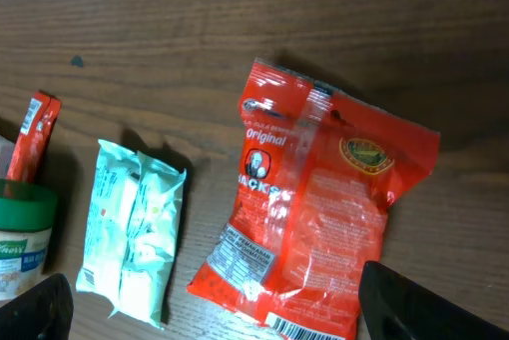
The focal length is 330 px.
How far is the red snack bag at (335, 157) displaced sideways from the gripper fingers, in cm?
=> Right 6.7 centimetres.
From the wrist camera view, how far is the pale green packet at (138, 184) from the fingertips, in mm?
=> About 144 millimetres.
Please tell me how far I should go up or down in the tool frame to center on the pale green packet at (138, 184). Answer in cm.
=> Down 2.8 centimetres.
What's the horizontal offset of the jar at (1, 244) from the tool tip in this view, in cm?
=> Left 15.4 centimetres.
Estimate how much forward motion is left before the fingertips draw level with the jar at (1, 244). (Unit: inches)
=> About 4.9 inches.
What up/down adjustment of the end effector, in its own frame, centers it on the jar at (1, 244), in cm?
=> Down 7.4 centimetres.
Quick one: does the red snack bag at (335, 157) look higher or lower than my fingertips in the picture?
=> Higher.
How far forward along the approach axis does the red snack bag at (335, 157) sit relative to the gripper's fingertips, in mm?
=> About 88 millimetres.
